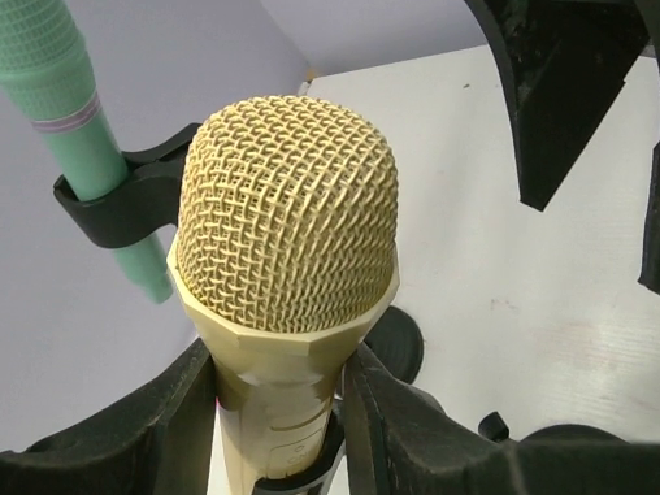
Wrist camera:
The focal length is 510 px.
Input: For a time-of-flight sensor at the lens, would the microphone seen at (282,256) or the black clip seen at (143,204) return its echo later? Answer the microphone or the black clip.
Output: the black clip
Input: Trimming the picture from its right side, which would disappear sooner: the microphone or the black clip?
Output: the microphone
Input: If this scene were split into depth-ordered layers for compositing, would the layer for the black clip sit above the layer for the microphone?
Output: no
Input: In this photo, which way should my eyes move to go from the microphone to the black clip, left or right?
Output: left
